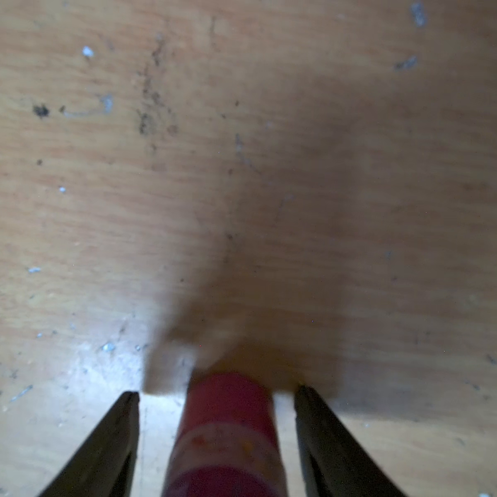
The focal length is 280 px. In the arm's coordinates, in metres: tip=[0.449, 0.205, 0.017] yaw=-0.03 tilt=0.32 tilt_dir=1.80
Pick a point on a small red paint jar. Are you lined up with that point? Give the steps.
Small red paint jar: pixel (227, 430)
Going straight down, the gripper lands at: (212, 404)
Gap right in the picture ≈ 0.006 m
Gap up in the picture ≈ 0.010 m, after correcting for the viewing angle (in raw pixels, the point is below the landing spot)
Picture right, in the arm's axes = (cos(yaw), sin(yaw)) = (cos(-0.03), sin(-0.03)) = (1.000, -0.030)
Picture up, in the arm's axes = (-sin(yaw), cos(yaw)) = (0.030, 1.000)
Move = gap right · picture right + gap up · picture up = 0.006 · (1.000, -0.030) + 0.010 · (0.030, 1.000) = (0.006, 0.010) m
New position = tip + move = (0.449, 0.205) + (0.006, 0.010) = (0.455, 0.215) m
Length of the move = √(0.006² + 0.010²) = 0.012 m
Lined up (within 0.02 m)? 0.012 < 0.02, so yes
